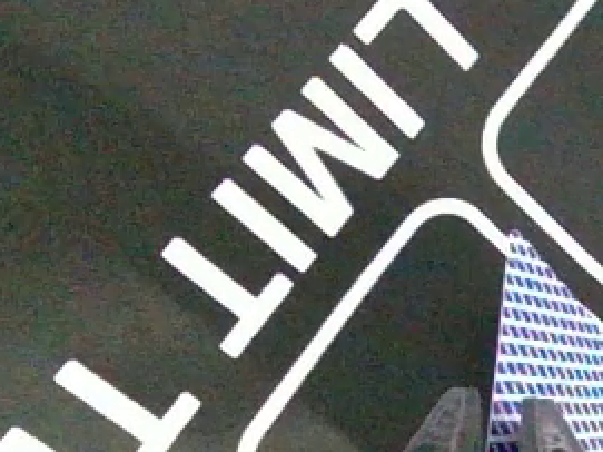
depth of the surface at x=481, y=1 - 0.192 meters
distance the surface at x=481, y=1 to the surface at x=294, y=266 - 0.065 meters
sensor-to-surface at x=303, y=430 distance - 0.180 meters
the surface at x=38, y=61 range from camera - 0.169 meters
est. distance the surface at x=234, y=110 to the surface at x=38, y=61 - 0.032 meters
